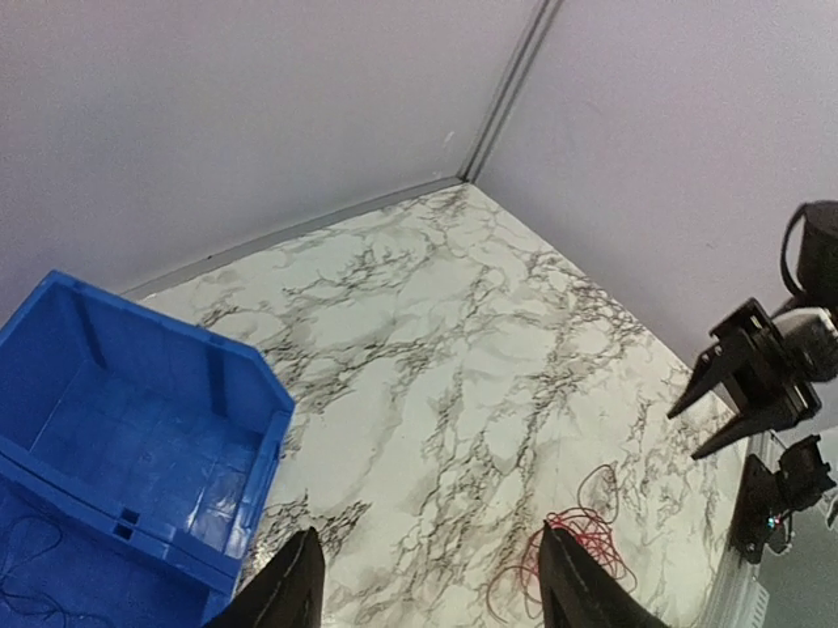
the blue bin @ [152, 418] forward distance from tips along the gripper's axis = 21.1 centimeters
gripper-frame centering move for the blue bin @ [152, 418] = left: 25.0 centimeters / down: 13.3 centimeters
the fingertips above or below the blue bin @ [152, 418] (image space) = below
